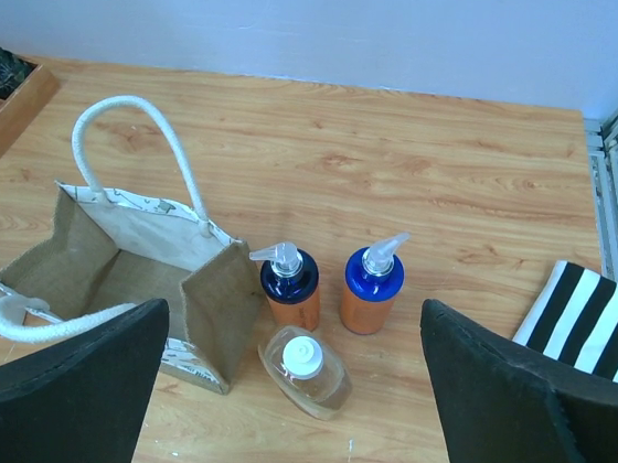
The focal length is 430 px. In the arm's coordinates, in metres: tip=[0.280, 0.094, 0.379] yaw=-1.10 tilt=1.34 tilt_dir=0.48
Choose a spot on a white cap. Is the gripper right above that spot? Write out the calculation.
White cap: pixel (304, 358)
Going straight down, the gripper lands at: (308, 404)
Gap right in the image ≈ -0.002 m
Gap up in the image ≈ 0.026 m
Image right, in the arm's axes = (cos(yaw), sin(yaw)) = (cos(-1.10), sin(-1.10)) = (0.454, -0.891)
Image up, in the arm's axes = (-sin(yaw), cos(yaw)) = (0.891, 0.454)
Move = gap right × image right + gap up × image up = -0.002 × (0.454, -0.891) + 0.026 × (0.891, 0.454) = (0.022, 0.014) m
Target = tip + move = (0.280, 0.094) + (0.022, 0.014) = (0.302, 0.108) m
Length of the move = √(0.022² + 0.014²) = 0.026 m
Lined up (within 0.02 m)? 0.026 ≥ 0.02, so no
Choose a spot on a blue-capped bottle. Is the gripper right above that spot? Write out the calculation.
Blue-capped bottle: pixel (374, 273)
Going straight down, the gripper lands at: (308, 404)
Gap right in the image ≈ 0.058 m
Gap up in the image ≈ 0.107 m
Image right, in the arm's axes = (cos(yaw), sin(yaw)) = (cos(-1.10), sin(-1.10)) = (0.454, -0.891)
Image up, in the arm's axes = (-sin(yaw), cos(yaw)) = (0.891, 0.454)
Move = gap right × image right + gap up × image up = 0.058 × (0.454, -0.891) + 0.107 × (0.891, 0.454) = (0.122, -0.003) m
Target = tip + move = (0.280, 0.094) + (0.122, -0.003) = (0.402, 0.091) m
Length of the move = √(0.122² + (-0.003)²) = 0.122 m
Lined up (within 0.02 m)? 0.122 ≥ 0.02, so no
